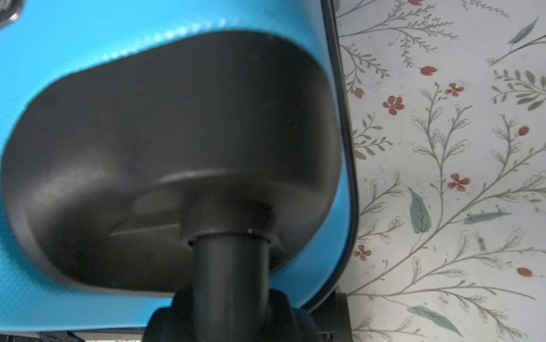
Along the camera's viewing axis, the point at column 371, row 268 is 241 mm out.
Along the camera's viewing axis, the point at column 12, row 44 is 75 mm out.
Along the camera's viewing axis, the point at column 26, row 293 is 65 mm out.
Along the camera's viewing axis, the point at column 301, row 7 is 69 mm out.
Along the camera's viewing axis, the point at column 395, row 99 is 285 mm out.
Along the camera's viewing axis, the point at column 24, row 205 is 56 mm out.
